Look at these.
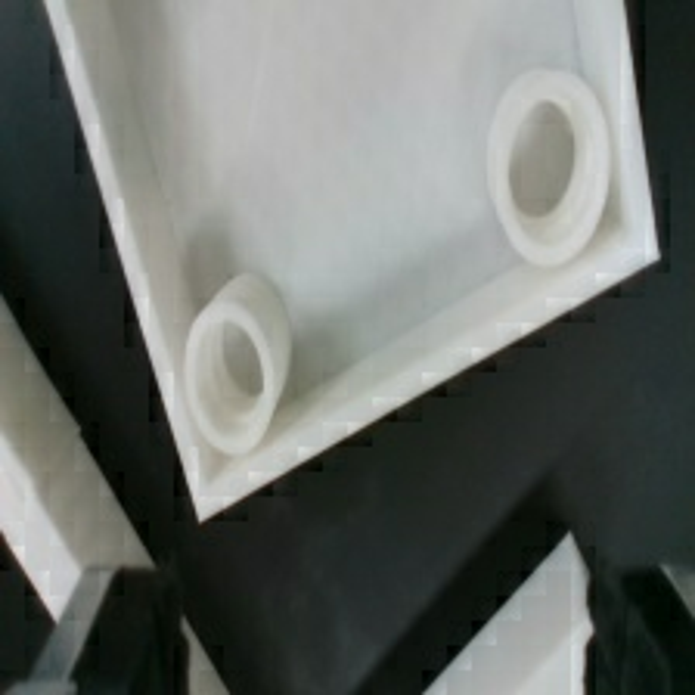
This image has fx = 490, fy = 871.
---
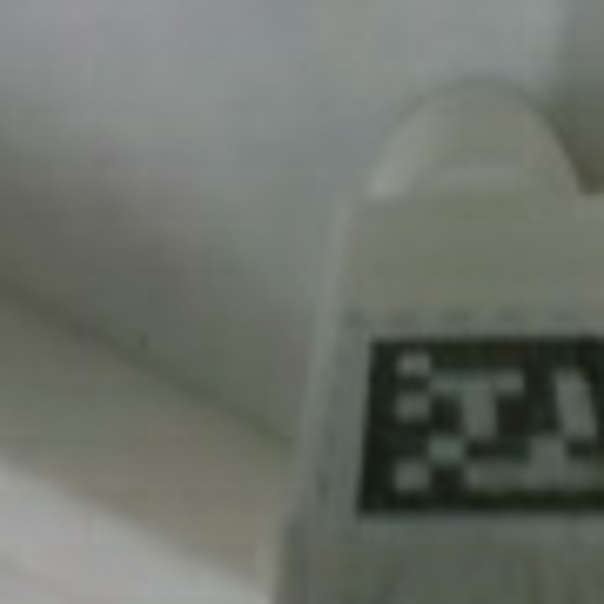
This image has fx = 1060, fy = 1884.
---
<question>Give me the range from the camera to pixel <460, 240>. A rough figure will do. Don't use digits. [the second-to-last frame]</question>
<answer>eighteen centimetres</answer>
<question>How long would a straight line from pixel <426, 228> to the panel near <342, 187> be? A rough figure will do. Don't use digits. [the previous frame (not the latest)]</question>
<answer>three centimetres</answer>
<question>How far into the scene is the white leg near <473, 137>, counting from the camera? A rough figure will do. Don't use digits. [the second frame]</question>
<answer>thirteen centimetres</answer>
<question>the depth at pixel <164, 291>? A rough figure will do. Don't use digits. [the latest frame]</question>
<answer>fifteen centimetres</answer>
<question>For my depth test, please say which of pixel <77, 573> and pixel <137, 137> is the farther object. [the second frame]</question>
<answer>pixel <137, 137></answer>
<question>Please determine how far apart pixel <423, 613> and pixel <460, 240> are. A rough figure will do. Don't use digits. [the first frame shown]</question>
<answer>nine centimetres</answer>
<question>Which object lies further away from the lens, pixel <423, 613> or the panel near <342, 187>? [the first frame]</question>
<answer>pixel <423, 613></answer>
